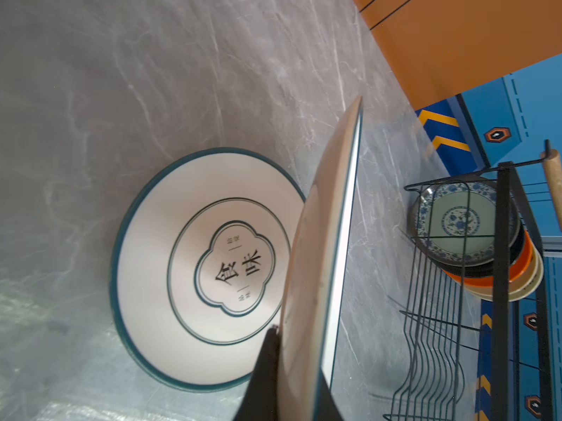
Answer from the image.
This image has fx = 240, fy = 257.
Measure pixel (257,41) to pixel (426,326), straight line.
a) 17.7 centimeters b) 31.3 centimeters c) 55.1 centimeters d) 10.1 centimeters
c
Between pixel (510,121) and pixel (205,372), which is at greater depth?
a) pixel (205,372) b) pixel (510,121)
b
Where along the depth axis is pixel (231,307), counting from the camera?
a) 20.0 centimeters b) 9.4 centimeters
a
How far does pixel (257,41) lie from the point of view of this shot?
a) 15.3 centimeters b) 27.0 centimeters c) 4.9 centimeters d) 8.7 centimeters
b
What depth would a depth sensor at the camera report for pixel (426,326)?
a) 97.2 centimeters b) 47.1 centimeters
b
